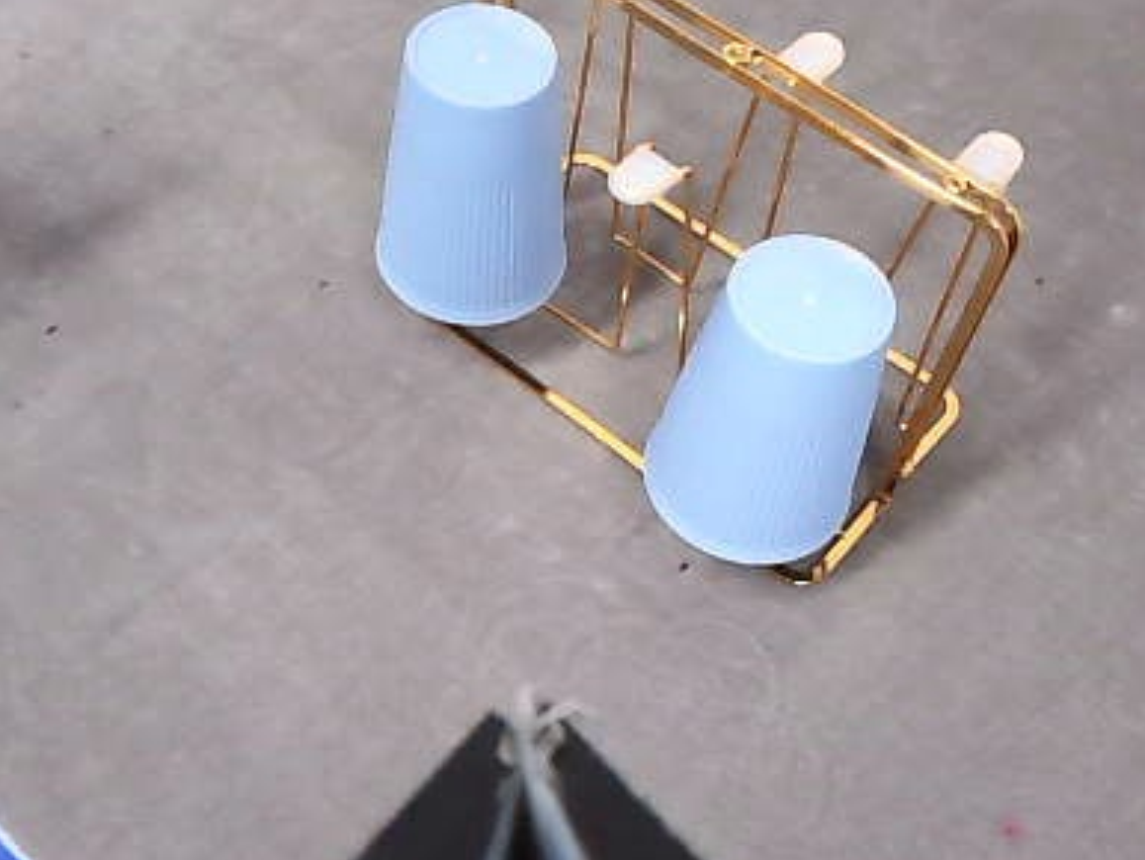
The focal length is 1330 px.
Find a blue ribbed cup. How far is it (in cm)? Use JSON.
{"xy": [470, 244], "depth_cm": 52.6}
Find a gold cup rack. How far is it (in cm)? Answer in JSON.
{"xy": [787, 96], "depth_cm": 48.6}
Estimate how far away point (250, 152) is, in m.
0.655
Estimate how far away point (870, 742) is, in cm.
51.6
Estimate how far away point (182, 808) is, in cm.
48.8
